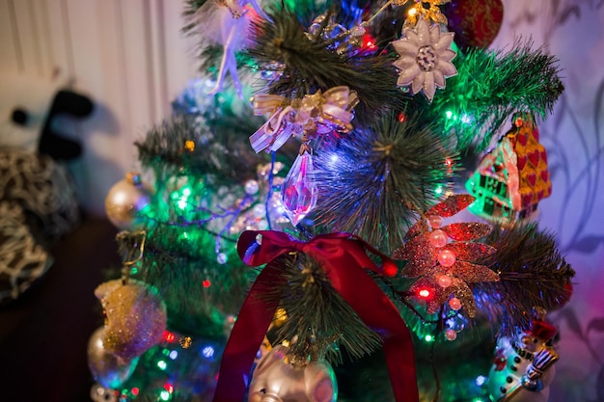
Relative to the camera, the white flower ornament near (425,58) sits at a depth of 24.8 inches.
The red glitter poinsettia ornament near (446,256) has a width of 3.9 inches.
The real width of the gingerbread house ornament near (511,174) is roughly 3.2 inches.
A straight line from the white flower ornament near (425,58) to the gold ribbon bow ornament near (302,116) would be 4.9 inches long.
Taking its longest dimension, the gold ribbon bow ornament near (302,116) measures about 3.8 inches.
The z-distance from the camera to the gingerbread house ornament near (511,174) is 29.2 inches.
